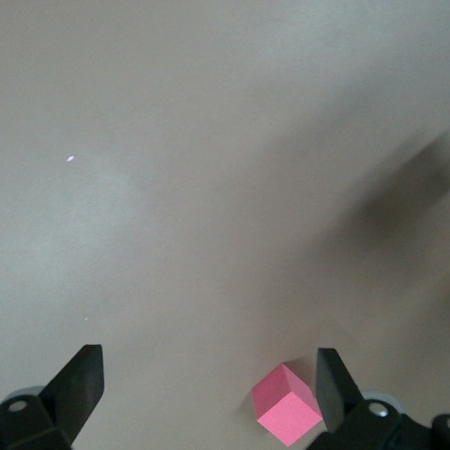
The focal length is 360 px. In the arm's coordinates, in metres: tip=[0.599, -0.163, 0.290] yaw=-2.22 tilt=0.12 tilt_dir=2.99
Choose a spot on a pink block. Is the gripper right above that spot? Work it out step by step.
Pink block: at (285, 405)
Spot straight below the gripper: (212, 234)
Error right in the image ≈ 0.084 m
Error up in the image ≈ -0.209 m
Image right, in the arm's axes = (cos(yaw), sin(yaw)) = (cos(-2.22), sin(-2.22)) = (-0.605, -0.797)
Image up, in the arm's axes = (-sin(yaw), cos(yaw)) = (0.797, -0.605)
Move = error right * image right + error up * image up = 0.084 * (-0.605, -0.797) + (-0.209) * (0.797, -0.605) = (-0.217, 0.059) m
Target = tip + move = (0.599, -0.163) + (-0.217, 0.059) = (0.382, -0.104) m
Distance to move = sqrt((-0.217)^2 + 0.059^2) = 0.225 m
Lined up (within 0.02 m)? 0.225 >= 0.02, so no
